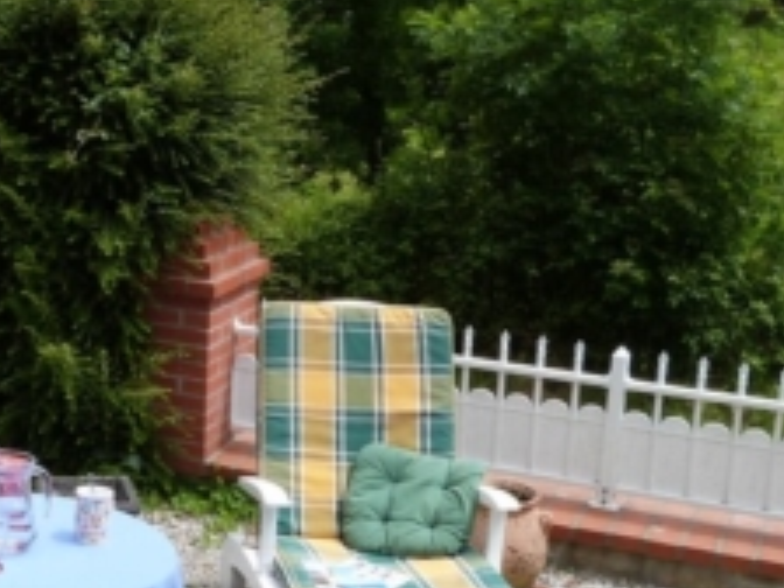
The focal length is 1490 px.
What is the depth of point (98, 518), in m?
3.84
